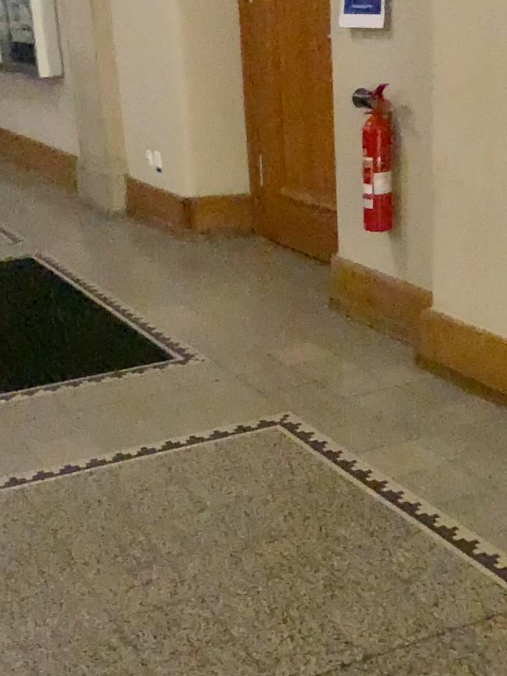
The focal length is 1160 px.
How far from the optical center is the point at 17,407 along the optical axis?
3.81m

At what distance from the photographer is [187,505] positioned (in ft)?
9.98

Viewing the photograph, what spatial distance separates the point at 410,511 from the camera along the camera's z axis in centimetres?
295

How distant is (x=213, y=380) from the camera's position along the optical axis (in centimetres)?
399

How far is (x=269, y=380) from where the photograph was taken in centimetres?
397

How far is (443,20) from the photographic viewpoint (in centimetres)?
356

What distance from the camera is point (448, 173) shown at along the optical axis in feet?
12.1

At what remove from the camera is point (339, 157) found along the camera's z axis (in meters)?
4.58

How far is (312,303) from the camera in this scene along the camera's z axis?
189 inches
